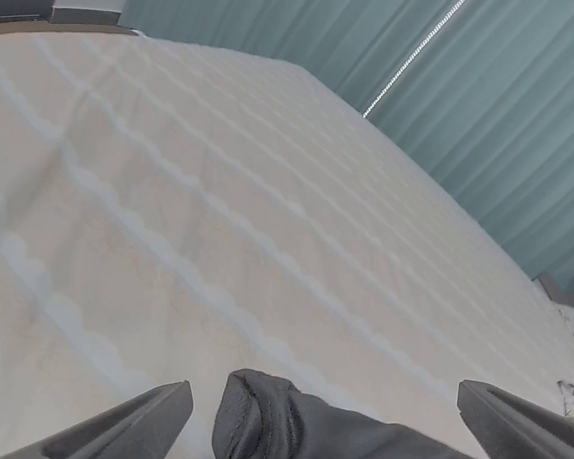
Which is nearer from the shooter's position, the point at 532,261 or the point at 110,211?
the point at 110,211

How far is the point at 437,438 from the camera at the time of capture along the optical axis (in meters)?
0.197

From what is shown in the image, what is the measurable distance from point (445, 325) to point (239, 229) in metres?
0.289

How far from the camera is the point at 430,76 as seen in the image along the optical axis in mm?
1118

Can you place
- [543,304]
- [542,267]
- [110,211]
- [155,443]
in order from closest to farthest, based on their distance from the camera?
[155,443] → [110,211] → [543,304] → [542,267]

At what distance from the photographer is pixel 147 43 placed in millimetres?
448

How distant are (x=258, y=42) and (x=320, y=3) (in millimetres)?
371

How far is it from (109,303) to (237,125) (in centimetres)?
30.6

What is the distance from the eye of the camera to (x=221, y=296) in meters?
0.198

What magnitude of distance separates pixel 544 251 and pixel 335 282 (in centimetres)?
162.7

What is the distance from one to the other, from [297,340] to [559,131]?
153.7cm

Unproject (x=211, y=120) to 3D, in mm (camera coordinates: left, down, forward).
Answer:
(100, -142, 368)

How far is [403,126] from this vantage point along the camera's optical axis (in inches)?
49.78

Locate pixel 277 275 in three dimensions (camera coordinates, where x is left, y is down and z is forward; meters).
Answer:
(0.008, 0.038, 0.241)

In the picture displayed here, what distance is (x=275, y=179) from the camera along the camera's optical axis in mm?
346

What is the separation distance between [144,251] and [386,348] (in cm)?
22.0

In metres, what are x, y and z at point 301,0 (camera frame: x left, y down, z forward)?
(-0.040, -1.100, 1.193)

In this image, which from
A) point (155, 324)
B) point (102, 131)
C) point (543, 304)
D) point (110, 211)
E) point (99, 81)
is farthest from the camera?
point (543, 304)

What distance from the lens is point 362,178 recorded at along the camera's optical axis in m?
0.524

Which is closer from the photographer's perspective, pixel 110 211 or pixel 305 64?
pixel 110 211

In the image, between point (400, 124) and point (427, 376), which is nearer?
point (427, 376)

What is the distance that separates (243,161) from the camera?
338mm

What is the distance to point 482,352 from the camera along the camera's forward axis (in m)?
0.339
